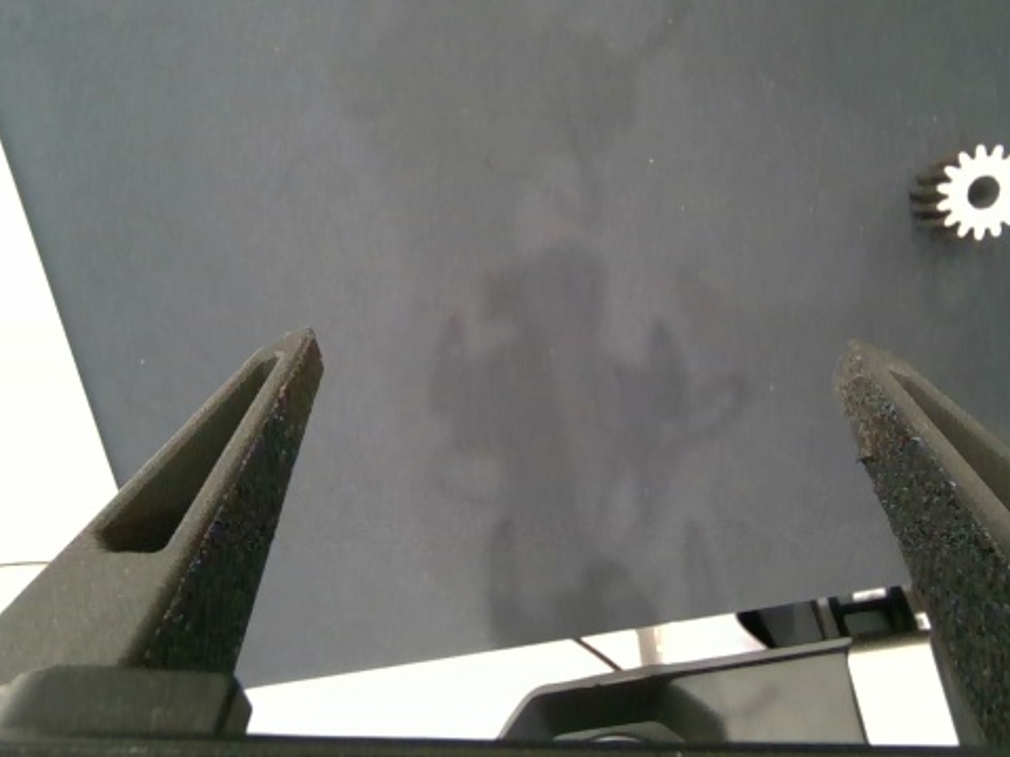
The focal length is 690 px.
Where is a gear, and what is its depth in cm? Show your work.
Position in the image: (968, 192)
Edge pixels: (956, 162), (991, 234)
Size in the image = √((991 − 956)² + (234 − 162)²) = 80 px
Real size ≈ 3.8 cm
Depth = focal length × real size ÷ size in the image = 690 × 3.8 ÷ 80 = 32.8 cm
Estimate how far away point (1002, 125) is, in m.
0.33
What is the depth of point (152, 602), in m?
0.07
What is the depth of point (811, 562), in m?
0.38
